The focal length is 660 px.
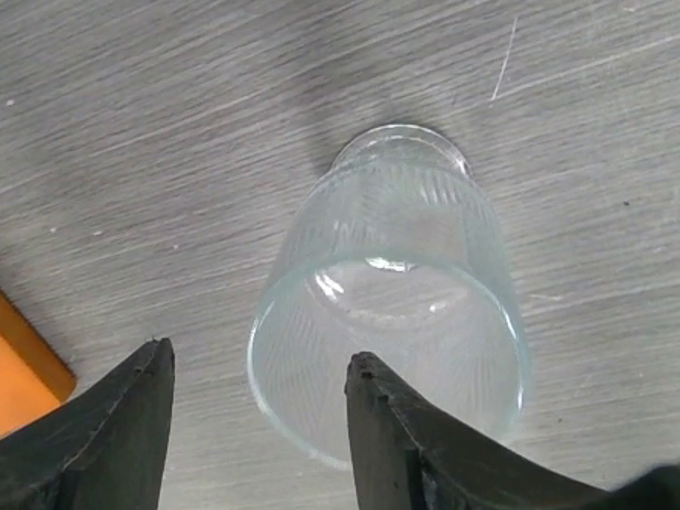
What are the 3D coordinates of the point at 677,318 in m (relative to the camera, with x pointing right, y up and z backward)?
(0.131, -0.025, -0.271)

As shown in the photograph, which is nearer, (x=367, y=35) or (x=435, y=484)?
(x=435, y=484)

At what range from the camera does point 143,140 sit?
25.9 centimetres

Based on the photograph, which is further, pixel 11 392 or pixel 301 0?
pixel 11 392

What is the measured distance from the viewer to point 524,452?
0.31 meters

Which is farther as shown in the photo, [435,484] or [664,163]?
[664,163]

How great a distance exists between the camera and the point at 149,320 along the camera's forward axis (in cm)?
30.0

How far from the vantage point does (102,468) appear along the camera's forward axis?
0.08 metres

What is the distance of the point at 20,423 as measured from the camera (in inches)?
12.37

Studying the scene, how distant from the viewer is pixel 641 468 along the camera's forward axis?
306 millimetres

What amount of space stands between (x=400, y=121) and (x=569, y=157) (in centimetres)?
6.1

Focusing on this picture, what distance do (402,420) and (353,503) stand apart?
0.27 meters

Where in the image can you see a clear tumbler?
(390, 294)

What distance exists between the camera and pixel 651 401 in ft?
0.95

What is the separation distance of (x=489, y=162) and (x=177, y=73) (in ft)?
0.40

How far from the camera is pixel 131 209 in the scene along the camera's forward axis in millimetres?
274

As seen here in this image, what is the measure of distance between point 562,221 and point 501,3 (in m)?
0.08

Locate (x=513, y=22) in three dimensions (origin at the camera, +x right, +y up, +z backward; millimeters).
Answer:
(56, 77, -227)
